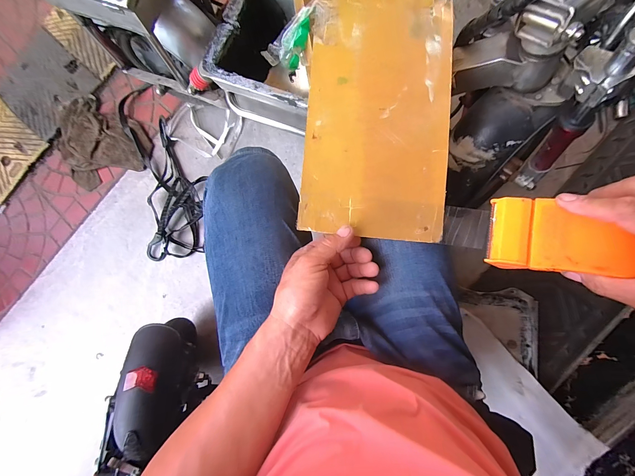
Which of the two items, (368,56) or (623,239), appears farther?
(368,56)

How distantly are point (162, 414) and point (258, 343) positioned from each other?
15.94 inches

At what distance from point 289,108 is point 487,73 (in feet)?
1.00

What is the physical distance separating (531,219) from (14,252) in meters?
1.26

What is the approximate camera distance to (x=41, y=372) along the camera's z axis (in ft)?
2.71

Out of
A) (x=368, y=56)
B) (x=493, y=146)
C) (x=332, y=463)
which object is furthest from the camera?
(x=493, y=146)

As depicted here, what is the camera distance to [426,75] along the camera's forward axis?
338 millimetres

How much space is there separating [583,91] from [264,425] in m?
0.55

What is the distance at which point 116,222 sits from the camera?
2.543ft

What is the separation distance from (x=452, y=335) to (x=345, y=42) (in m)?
0.40

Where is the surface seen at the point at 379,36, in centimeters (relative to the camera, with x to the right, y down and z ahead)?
(7.8, -25.7, 34.4)

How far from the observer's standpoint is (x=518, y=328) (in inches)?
25.94

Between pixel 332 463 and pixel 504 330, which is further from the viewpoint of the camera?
pixel 504 330

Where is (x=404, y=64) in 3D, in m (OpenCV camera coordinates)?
(0.109, -0.219, 0.342)

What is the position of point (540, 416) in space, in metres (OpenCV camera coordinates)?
(0.501, 0.400, 0.607)

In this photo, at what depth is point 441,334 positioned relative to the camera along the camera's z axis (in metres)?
0.35

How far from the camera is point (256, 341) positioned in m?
0.28

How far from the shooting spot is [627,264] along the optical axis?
0.25m

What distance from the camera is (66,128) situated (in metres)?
0.80

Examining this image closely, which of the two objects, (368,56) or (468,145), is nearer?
(368,56)

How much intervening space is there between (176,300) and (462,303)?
30.13 inches

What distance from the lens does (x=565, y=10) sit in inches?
10.98

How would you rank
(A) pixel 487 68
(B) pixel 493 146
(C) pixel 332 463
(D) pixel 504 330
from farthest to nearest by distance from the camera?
(D) pixel 504 330 > (B) pixel 493 146 > (A) pixel 487 68 > (C) pixel 332 463
